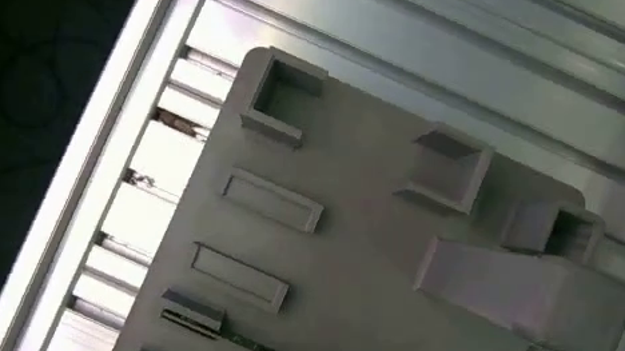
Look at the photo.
Operator: will need to grip the grey block near (246,190), how wide is it
[centimeters] Spell it out.
Robot: two centimetres
Operator: I'd like the distance from the camera to the grey block near (246,190). [centimeters] Spell it out.
Robot: twenty-nine centimetres
Operator: What's the physical length of the grey block near (246,190)? [centimeters] Spell it out.
Robot: five centimetres
